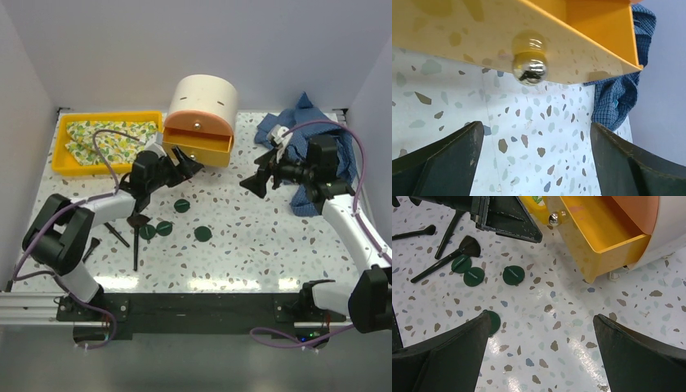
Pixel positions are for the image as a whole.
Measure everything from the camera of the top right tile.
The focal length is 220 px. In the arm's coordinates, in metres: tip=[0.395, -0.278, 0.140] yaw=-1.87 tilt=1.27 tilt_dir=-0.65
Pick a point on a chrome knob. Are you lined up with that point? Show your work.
Chrome knob: pixel (529, 65)
Where the gripper would land, going straight down: (449, 134)
Error right in the image ≈ -0.025 m (measured in the arm's xy plane; from this camera angle, the point appears right of the landing spot)
Error up in the image ≈ 0.034 m
Image right, in the arm's axes = (cos(yaw), sin(yaw)) = (cos(-1.87), sin(-1.87)) = (-0.295, -0.956)
Image up, in the arm's axes = (-sin(yaw), cos(yaw)) = (0.956, -0.295)
Move = error right × image right + error up × image up = -0.025 × (-0.295, -0.956) + 0.034 × (0.956, -0.295) = (0.040, 0.014) m
Target = tip + move = (0.395, -0.278) + (0.040, 0.014) = (0.435, -0.264) m
Distance to move = √(0.040² + 0.014²) = 0.042 m
Lined up (within 0.02 m)? 0.042 ≥ 0.02, so no
